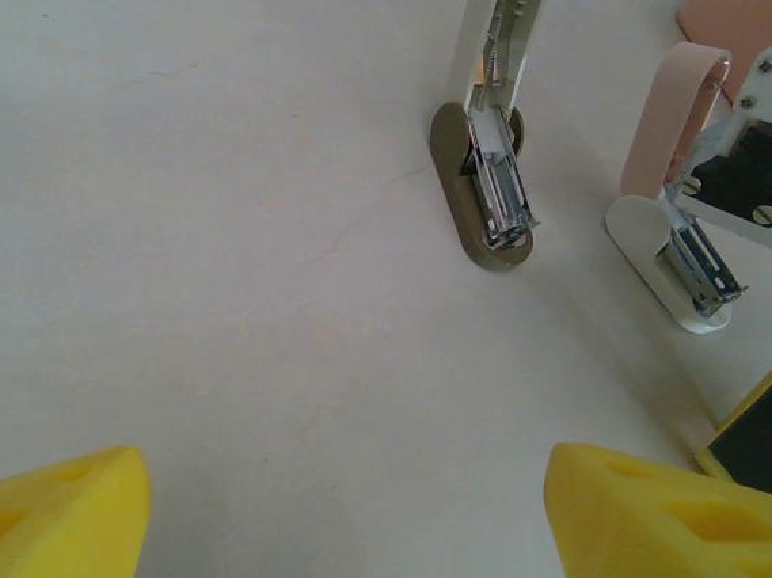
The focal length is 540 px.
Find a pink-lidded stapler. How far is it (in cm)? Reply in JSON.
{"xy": [688, 172], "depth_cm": 16.6}
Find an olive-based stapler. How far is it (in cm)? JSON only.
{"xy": [478, 130], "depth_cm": 19.9}
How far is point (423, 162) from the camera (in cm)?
21.4
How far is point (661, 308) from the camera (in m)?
0.220
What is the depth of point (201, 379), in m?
0.158
